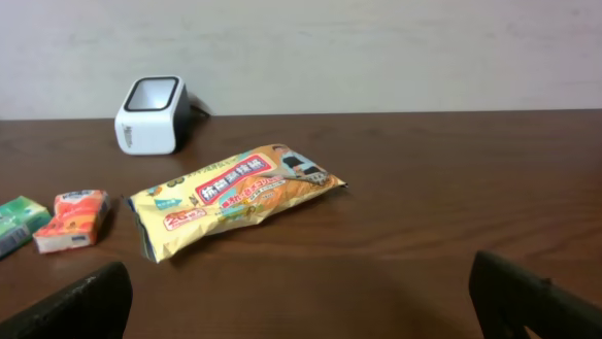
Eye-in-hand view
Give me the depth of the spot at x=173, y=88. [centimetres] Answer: approximately 50.7 centimetres
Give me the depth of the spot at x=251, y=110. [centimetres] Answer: approximately 60.7 centimetres
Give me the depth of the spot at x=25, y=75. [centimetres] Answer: approximately 58.0 centimetres
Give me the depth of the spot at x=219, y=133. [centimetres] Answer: approximately 55.2 centimetres
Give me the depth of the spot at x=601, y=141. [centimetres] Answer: approximately 49.0 centimetres
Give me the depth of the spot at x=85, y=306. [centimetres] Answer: approximately 7.3 centimetres
